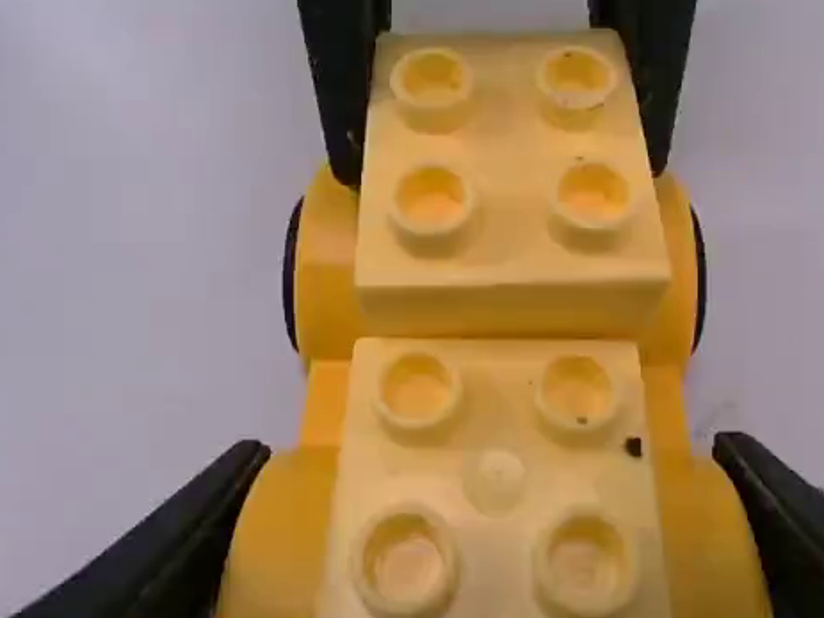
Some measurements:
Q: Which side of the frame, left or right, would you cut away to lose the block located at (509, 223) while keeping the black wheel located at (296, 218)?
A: right
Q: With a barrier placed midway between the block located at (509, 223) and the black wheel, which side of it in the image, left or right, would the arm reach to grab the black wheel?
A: left
